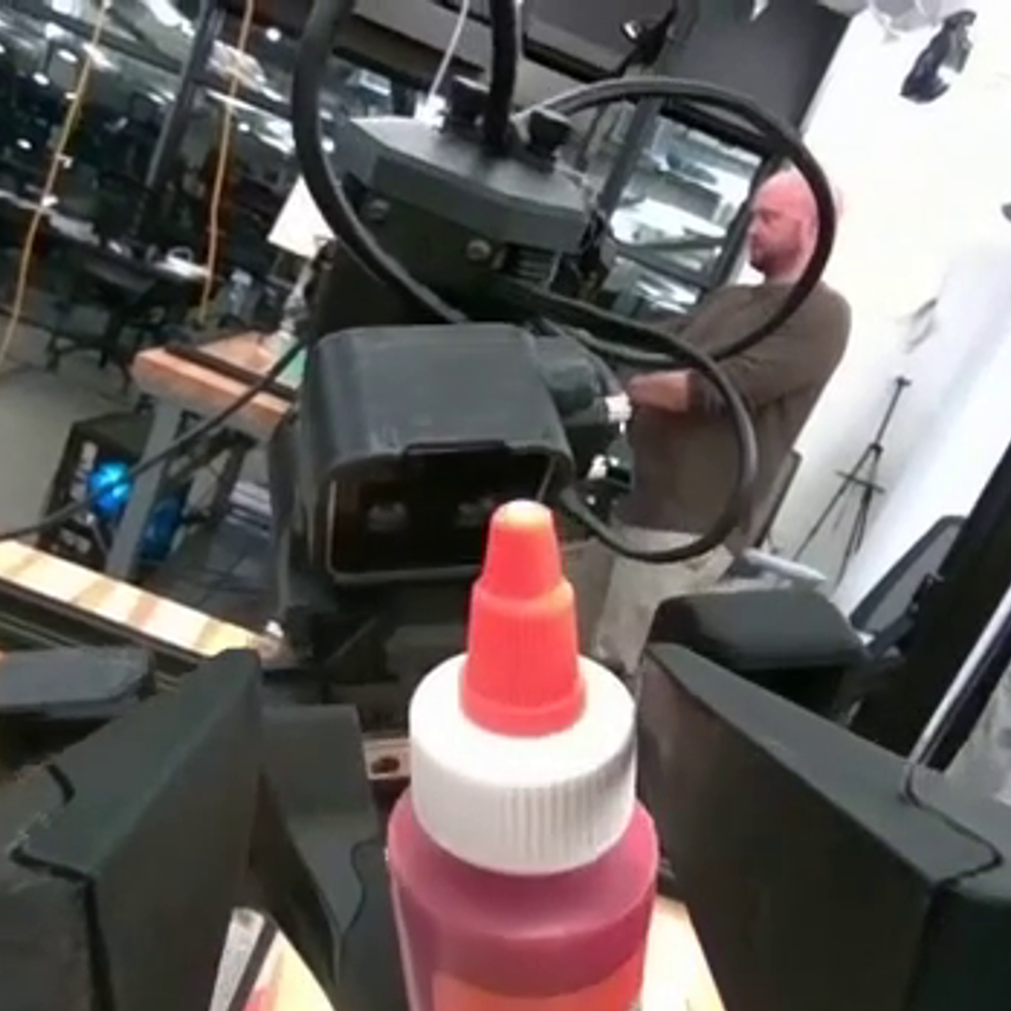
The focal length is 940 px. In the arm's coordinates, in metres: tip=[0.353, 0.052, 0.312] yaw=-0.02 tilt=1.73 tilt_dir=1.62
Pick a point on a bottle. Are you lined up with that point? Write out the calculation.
Bottle: at (519, 841)
Spot straight below the gripper: (458, 694)
Offset right in the picture ≈ 0.009 m
Offset up in the picture ≈ -0.011 m
Picture right, in the arm's axes = (cos(yaw), sin(yaw)) = (cos(-0.02), sin(-0.02)) = (1.000, -0.020)
Picture up, in the arm's axes = (-sin(yaw), cos(yaw)) = (0.020, 1.000)
Move = offset right · picture right + offset up · picture up = 0.009 · (1.000, -0.020) + (-0.011) · (0.020, 1.000) = (0.009, -0.011) m
Target = tip + move = (0.353, 0.052) + (0.009, -0.011) = (0.362, 0.041) m
Distance to move = √(0.009² + (-0.011)²) = 0.014 m
Lined up (within 0.02 m)? 0.014 < 0.02, so yes
